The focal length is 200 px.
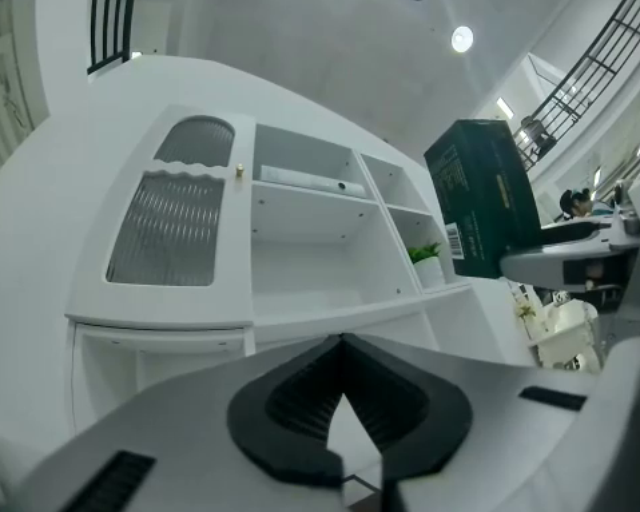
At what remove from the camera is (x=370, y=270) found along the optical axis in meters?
0.651

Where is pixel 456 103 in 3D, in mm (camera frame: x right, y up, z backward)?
(2981, 3314, -3122)

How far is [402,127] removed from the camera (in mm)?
3819

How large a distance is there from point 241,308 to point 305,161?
641mm

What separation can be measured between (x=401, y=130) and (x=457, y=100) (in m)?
1.475

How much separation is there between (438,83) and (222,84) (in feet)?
13.892

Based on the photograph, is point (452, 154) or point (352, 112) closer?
point (452, 154)

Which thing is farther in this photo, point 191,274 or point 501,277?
point 191,274

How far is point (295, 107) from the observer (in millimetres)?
1413

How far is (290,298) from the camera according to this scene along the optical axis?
0.609 meters

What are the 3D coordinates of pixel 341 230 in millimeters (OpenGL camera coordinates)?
(74, 88, -697)

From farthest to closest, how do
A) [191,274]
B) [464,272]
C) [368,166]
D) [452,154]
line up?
[368,166] > [191,274] > [464,272] > [452,154]

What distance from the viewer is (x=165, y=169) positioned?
36.0 centimetres

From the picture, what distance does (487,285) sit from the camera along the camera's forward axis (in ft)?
3.730

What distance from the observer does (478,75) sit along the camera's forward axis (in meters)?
2.510

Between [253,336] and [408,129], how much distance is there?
5.097m

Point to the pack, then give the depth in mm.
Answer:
[484, 198], 145 mm

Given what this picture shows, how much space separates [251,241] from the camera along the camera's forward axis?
647mm
